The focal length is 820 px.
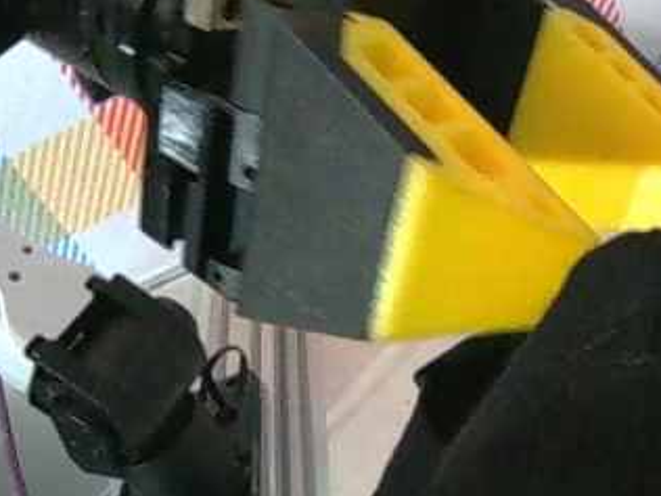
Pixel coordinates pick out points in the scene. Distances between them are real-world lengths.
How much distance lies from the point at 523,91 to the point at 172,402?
0.295m

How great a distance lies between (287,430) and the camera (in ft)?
1.733

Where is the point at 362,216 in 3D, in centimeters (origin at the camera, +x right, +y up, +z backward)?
(0.6, 0.5, -13.8)

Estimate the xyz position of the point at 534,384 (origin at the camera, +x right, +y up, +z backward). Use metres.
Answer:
(0.018, -0.012, -0.072)

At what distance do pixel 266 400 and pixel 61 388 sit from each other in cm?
17.6

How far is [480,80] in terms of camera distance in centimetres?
21.6

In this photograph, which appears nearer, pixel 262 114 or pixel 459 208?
pixel 459 208

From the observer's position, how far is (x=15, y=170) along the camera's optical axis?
73.0 cm

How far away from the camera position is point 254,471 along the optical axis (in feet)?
1.646

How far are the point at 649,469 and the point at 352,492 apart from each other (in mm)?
409

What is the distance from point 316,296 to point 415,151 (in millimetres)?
35

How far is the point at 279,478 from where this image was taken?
1.621 feet

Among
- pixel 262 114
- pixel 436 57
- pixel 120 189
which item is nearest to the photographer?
pixel 262 114

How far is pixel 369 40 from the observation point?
150 millimetres

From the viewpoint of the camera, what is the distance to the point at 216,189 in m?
0.172

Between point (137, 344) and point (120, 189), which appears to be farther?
point (120, 189)

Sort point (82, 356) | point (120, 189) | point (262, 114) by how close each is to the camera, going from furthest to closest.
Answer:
point (120, 189) → point (82, 356) → point (262, 114)

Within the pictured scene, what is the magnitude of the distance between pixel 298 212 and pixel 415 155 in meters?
0.028

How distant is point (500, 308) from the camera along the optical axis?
138 millimetres

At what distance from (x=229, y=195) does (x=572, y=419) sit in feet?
0.380

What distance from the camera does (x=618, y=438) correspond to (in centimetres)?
6.6

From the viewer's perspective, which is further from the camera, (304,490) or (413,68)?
(304,490)

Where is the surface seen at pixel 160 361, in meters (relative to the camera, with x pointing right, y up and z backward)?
(-0.089, -0.060, -0.437)
